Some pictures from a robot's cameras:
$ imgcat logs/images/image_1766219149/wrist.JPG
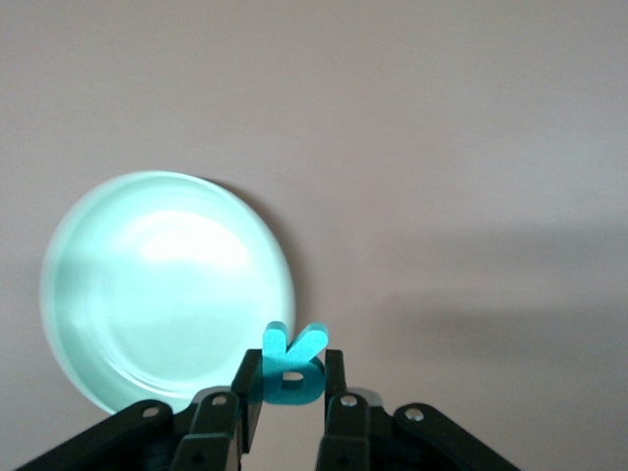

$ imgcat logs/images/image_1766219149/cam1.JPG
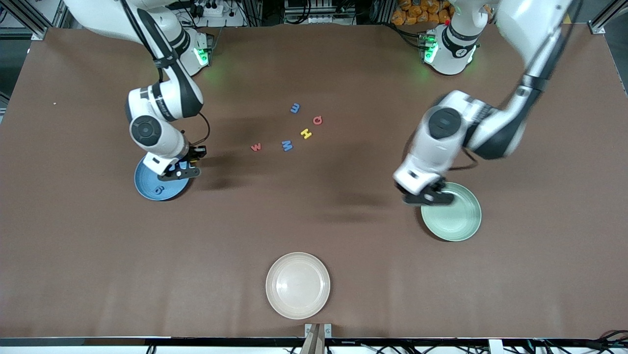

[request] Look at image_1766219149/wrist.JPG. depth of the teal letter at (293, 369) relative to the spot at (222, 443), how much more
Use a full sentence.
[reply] Along the depth axis, the teal letter at (293, 369) lies beyond the spot at (222, 443) by 5.9cm.
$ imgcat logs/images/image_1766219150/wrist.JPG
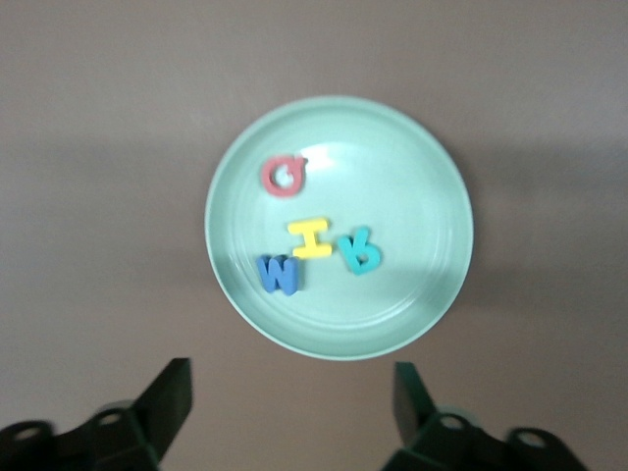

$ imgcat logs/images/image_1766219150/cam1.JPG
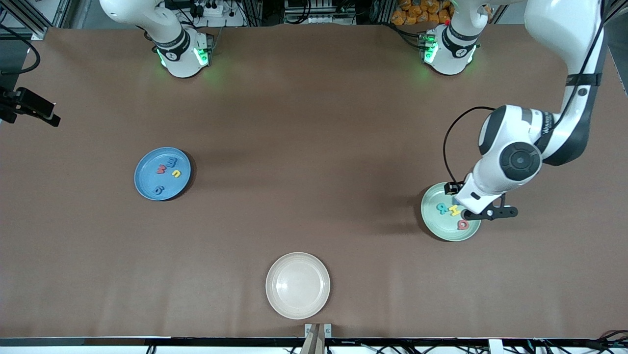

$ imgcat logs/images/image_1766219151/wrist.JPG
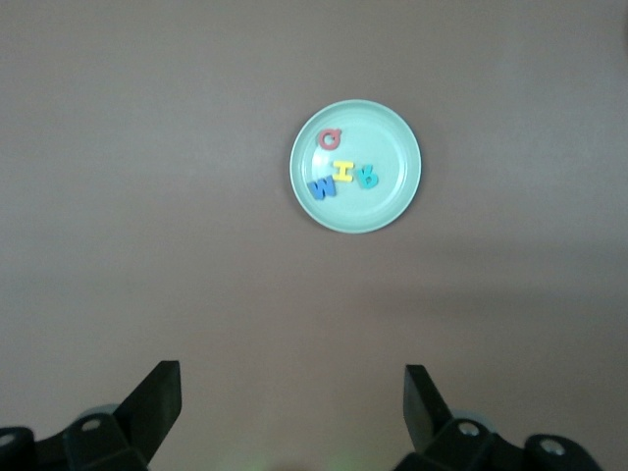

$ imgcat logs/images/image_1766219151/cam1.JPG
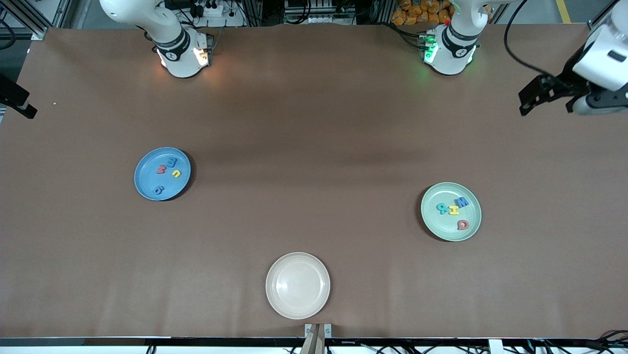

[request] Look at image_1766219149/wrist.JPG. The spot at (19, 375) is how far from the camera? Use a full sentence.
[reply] Looking through the camera, the spot at (19, 375) is about 33.6cm away.
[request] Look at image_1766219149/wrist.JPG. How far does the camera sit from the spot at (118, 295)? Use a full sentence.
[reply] Relative to the camera, the spot at (118, 295) sits at a depth of 31.3cm.
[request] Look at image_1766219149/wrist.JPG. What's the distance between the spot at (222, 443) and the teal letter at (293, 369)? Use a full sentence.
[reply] The estimated distance from the teal letter at (293, 369) to the spot at (222, 443) is 6.1cm.
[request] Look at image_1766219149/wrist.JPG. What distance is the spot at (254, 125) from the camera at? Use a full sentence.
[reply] Along the camera's viewing axis, the spot at (254, 125) is 30.0cm out.
